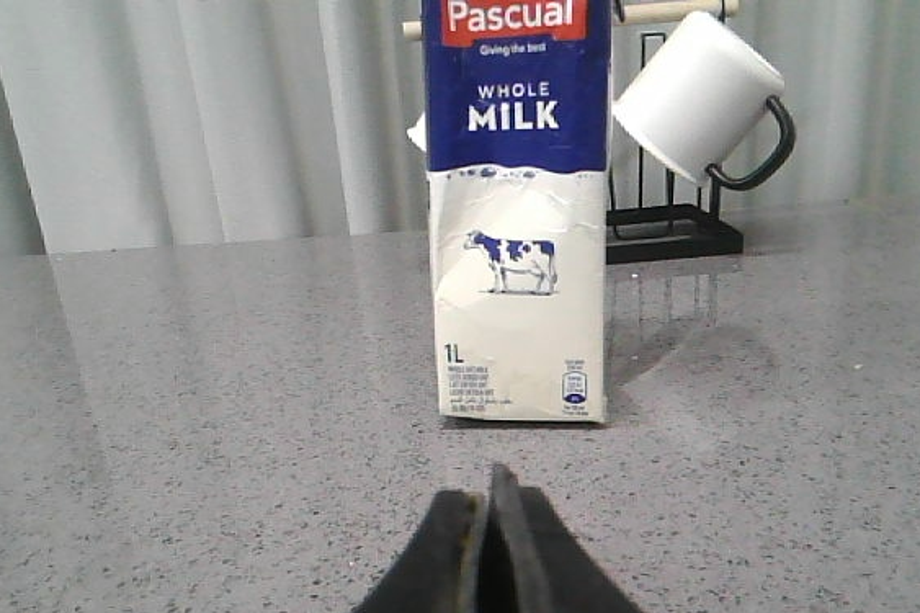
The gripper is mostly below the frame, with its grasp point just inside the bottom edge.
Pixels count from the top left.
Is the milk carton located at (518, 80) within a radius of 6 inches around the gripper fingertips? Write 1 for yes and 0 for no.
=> 0
